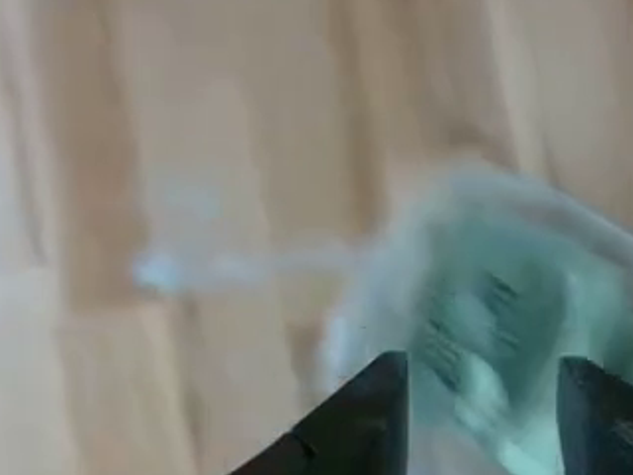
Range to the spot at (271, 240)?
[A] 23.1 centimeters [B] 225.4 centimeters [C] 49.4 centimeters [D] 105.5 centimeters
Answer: A
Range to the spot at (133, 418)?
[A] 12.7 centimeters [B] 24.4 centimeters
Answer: B
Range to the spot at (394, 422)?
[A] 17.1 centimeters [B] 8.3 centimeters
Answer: B
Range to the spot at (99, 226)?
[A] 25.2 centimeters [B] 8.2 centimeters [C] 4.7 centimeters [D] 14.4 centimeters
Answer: A
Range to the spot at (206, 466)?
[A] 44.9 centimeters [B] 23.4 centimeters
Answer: B
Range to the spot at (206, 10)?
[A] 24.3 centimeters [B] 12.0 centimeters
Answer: A
